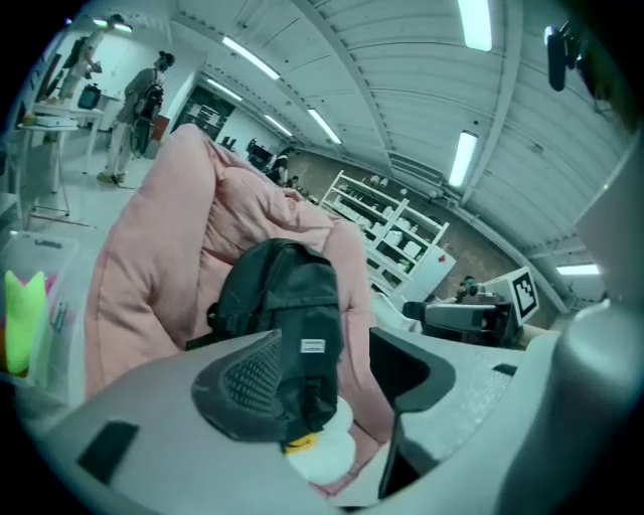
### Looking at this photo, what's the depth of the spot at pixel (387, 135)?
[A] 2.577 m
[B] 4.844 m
[A] 2.577 m

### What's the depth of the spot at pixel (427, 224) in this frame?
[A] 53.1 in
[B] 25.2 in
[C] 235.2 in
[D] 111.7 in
[D] 111.7 in

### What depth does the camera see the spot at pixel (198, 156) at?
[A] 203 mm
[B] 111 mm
[A] 203 mm

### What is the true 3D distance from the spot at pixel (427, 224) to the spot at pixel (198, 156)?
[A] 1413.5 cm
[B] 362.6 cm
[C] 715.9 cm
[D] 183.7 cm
[B] 362.6 cm

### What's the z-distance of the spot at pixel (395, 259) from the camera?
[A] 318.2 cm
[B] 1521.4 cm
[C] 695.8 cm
[A] 318.2 cm

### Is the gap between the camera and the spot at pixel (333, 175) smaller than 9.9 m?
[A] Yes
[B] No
[A] Yes

